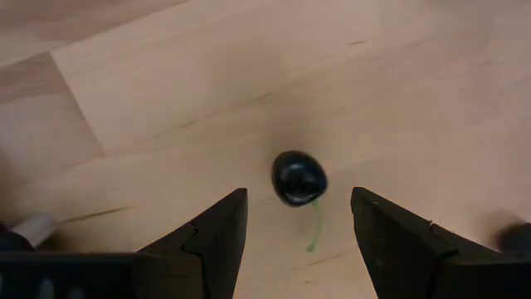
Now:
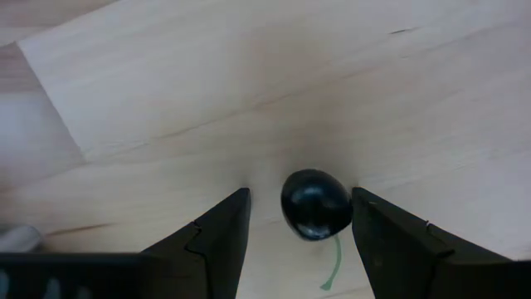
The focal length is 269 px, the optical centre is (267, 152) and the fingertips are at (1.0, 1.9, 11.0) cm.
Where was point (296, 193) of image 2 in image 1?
[283, 169]
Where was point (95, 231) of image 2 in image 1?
[107, 216]
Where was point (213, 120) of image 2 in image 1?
[209, 116]
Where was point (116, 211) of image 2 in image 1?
[128, 196]
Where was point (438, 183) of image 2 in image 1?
[391, 159]
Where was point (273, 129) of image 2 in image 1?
[258, 121]
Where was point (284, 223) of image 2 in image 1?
[274, 196]
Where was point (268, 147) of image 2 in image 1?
[254, 136]
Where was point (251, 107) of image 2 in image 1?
[239, 105]
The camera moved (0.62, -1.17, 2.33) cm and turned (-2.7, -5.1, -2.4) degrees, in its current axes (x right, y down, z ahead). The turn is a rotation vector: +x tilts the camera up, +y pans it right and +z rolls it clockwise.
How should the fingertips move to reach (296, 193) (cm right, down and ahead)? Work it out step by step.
Match in image 1: (283, 169)
Lens distortion: small
Without the rotation = (283, 169) rotated by (2.7, 5.1, 2.4) degrees = (307, 158)
Shift in y = 158 - 193 = -35 px
Pixels from centre = 158 - 152 = 6 px
Depth = (focal length · move down - pixels from centre · move ahead) / shift = (269 · (-1.17) - 6 · 2.33) / (-35) = (-314.73 - 13.98) / (-35) = -328.71 / (-35) = 9.4 cm
Right of the camera = (x - centre x) · depth / focal length = (296 - 267) · 9.4 / 269 = 1.0 cm
Down from the camera = (y - centre y) · depth / focal length = (193 - 152) · 9.4 / 269 = 1.4 cm
Offset = (right, down, depth) - fingertips = (1.0, 1.4, 9.4) - (1.0, 1.9, 11.0) = (0.0, -0.5, -1.6) cm
Between the fingers? yes
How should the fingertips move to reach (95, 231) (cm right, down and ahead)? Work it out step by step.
Match in image 1: (107, 216)
Lens distortion: small
Without the rotation = (107, 216) rotated by (2.7, 5.1, 2.4) degrees = (137, 194)
Shift in x = 137 - 95 = 42 px
Pixels from centre = 137 - 267 = -130 px
Depth = (focal length · move right - pixels from centre · move ahead) / shift = (269 · 0.62 - (-130) · 2.33) / 42 = (166.78 - (-302.9)) / 42 = 469.68 / 42 = 11.2 cm
Right of the camera = (x - centre x) · depth / focal length = (95 - 267) · 11.2 / 269 = -7.2 cm
Down from the camera = (y - centre y) · depth / focal length = (231 - 152) · 11.2 / 269 = 3.3 cm
Offset = (right, down, depth) - fingertips = (-7.2, 3.3, 11.2) - (1.0, 1.9, 11.0) = (-8.2, 1.4, 0.2) cm
Between the fingers? no
